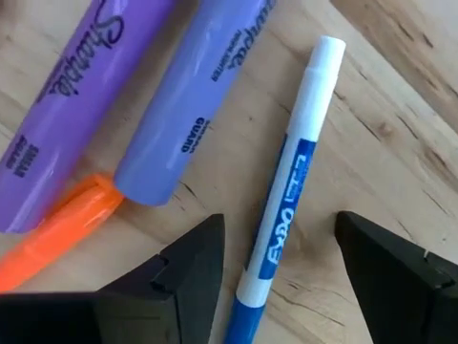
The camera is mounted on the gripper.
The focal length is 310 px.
### What side-to-side motion aligns the claw with the orange marker at pixel column 48, row 238, in inches? No need to be exact. Say it as you would aloud.
Three inches left

### How long is a straight line from the fingertips to the blue-and-white marker at pixel column 288, row 191, in inches? No need to be exact. Say it as you would aloud.
One inch

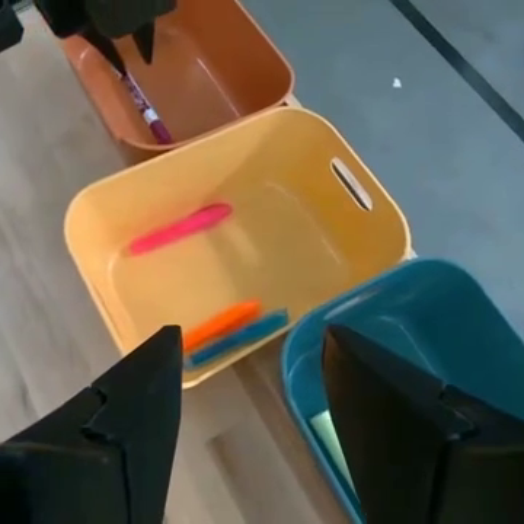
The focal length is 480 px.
### What side-to-side motion aligns the claw with the teal bin at pixel column 422, row 335, in inches? No need to be exact. Say it as you would aloud.
Six inches right

### How long is a straight line from the fingertips to the yellow bin at pixel column 102, row 249, in inches? No need to be exact. Say it as you would aloud.
Ten inches

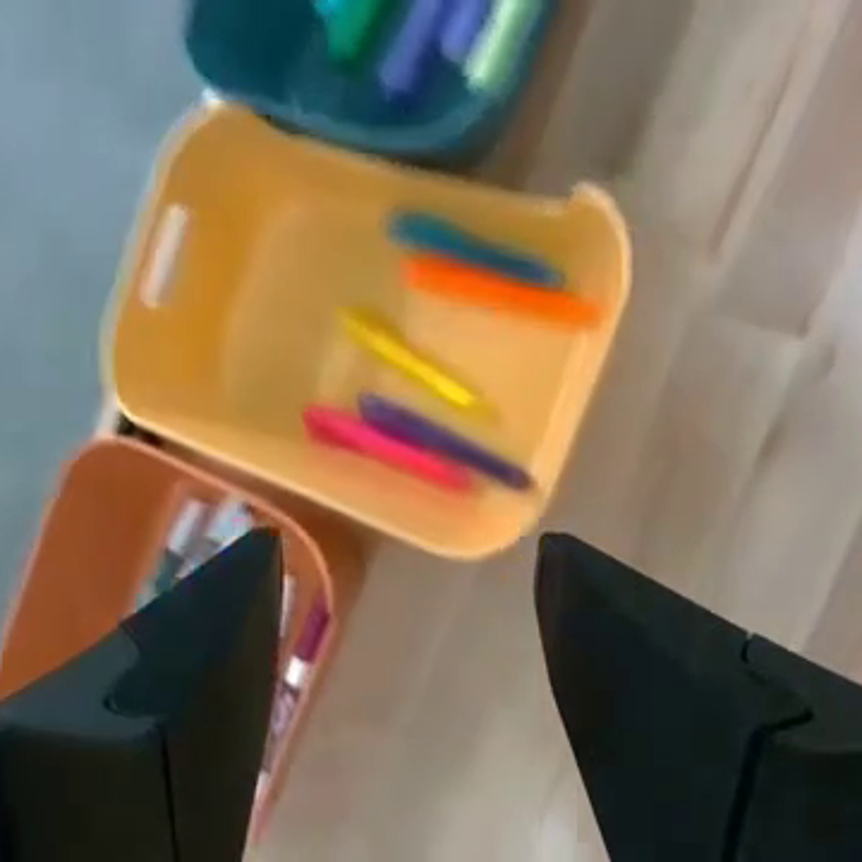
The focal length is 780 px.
### What side-to-side motion aligns the claw with the yellow bin at pixel column 183, row 266, in inches? No need to be exact. Say it as you would aloud.
Four inches left

### How long is a straight line from the fingertips to the teal bin at pixel column 240, row 61, in inches? No need to be exact. Say it as you would aloud.
Thirteen inches

